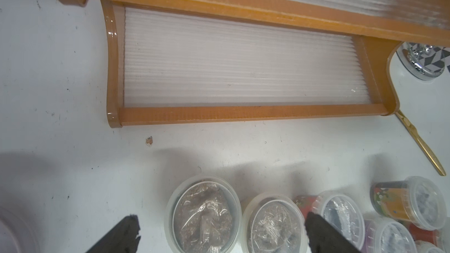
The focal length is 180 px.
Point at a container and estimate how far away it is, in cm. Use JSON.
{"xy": [203, 210], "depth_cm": 19.4}
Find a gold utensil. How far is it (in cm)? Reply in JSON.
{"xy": [411, 128], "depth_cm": 39.8}
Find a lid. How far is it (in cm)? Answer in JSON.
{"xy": [424, 200], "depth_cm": 27.6}
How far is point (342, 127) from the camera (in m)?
0.35
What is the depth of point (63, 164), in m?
0.22
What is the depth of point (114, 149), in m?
0.24
